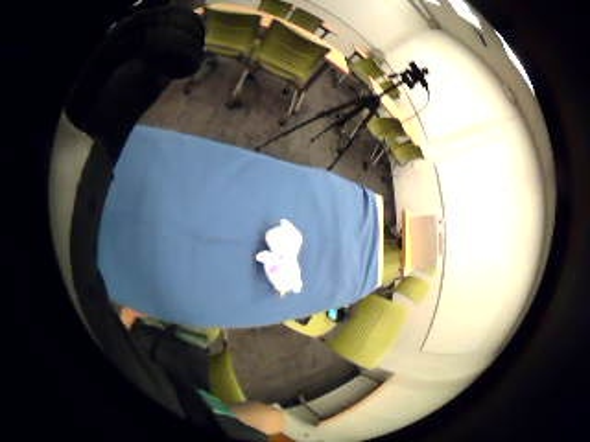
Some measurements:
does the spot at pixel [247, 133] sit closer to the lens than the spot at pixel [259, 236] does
nope
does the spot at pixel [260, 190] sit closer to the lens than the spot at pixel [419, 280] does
yep
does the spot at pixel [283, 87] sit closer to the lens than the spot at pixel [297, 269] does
nope
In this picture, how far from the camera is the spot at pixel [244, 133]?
Maybe 1.033 m.
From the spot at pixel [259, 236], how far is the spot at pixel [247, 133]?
Approximately 1.091 m.
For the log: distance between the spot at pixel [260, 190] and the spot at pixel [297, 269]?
They're about 0.210 m apart.
